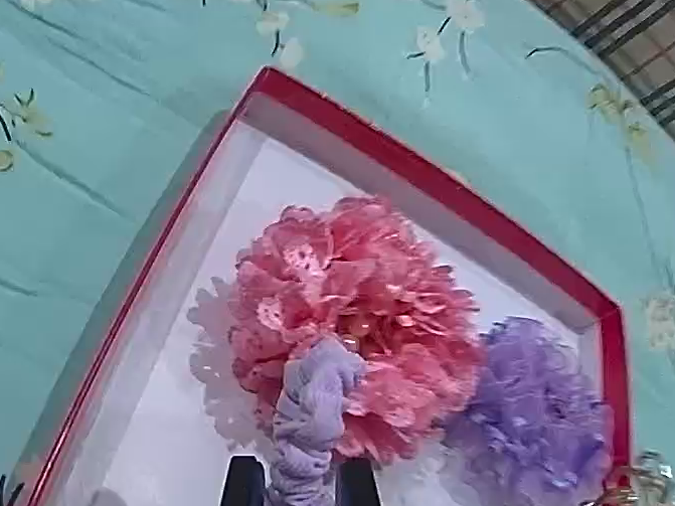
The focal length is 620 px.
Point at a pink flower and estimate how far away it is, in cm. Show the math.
Pixel: (352, 272)
Opposite edges: (257, 238), (435, 430)
Size in the image = sqrt((435 - 257)^2 + (430 - 238)^2) = 262 px
True size ≈ 8.2 cm
Depth = focal length * true size / size in the image = 620 * 8.2 / 262 = 19.4 cm
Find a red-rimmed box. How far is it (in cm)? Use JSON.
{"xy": [156, 417], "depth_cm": 18.0}
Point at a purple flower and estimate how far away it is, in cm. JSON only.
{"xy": [530, 436], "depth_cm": 22.2}
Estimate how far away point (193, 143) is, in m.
0.233
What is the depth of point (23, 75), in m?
0.209
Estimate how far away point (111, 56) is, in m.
0.229
